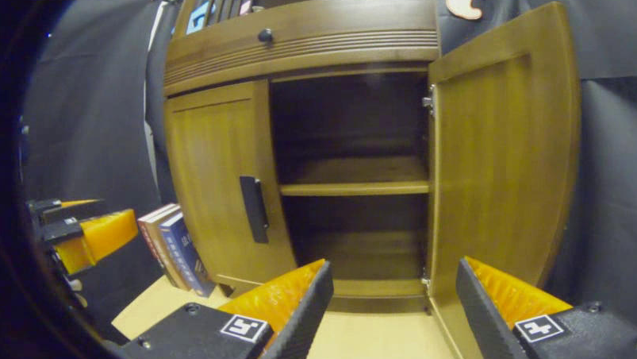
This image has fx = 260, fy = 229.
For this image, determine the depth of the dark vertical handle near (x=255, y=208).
44.6 centimeters.
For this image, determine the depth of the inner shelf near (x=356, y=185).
43.6 centimeters.
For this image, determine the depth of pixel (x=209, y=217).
52.8 centimeters.
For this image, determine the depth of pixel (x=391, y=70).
34.7 centimeters.
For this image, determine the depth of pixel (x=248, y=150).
45.2 centimeters.
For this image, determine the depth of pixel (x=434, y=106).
32.4 centimeters.
